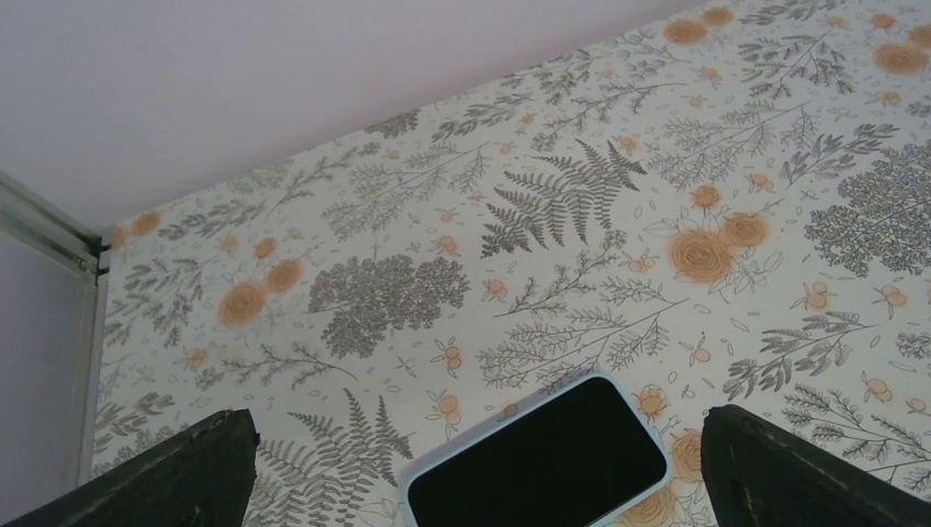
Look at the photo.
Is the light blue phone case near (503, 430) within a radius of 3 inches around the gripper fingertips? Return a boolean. false
